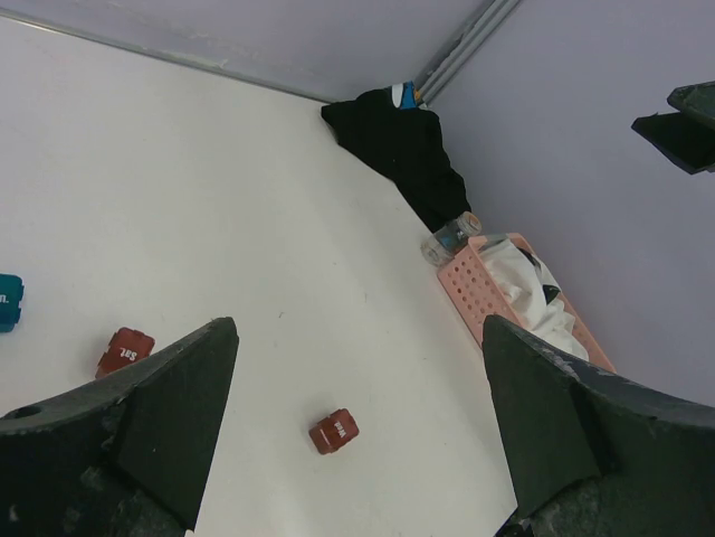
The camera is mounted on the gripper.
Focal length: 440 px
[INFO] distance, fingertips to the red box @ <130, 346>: 9.9 in
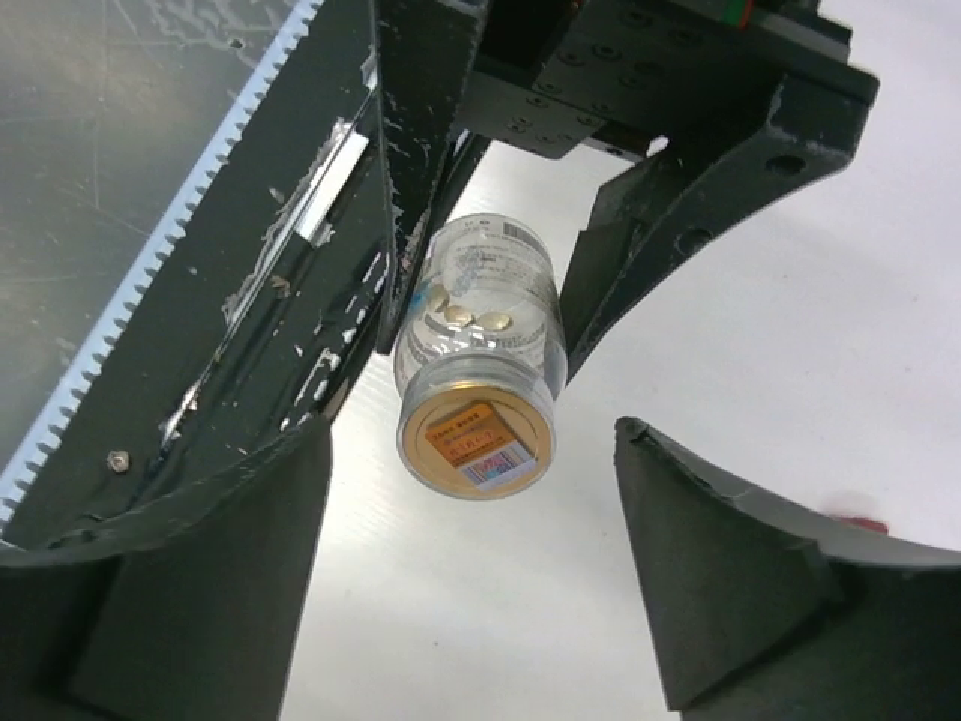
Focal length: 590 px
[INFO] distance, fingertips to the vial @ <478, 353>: 0.8 in
